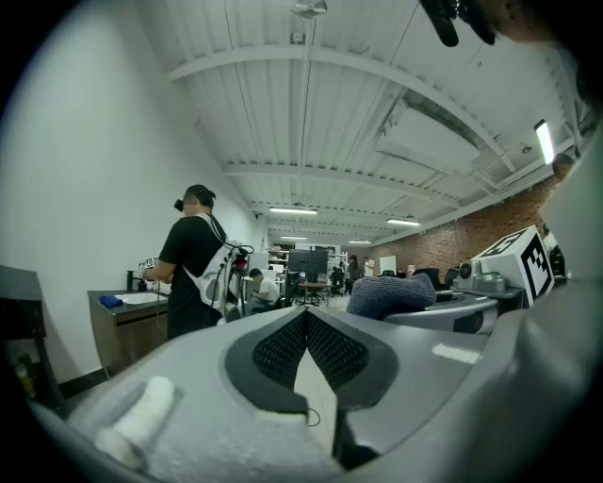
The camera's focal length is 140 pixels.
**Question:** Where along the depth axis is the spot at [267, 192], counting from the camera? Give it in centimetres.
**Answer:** 313.8

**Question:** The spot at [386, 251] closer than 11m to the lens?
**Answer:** Yes.

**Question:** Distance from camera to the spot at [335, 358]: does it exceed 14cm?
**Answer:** No.

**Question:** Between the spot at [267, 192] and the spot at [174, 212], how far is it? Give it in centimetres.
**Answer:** 213.5

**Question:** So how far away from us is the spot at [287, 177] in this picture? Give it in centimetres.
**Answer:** 234.3

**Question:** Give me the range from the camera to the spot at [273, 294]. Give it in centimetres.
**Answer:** 214.5

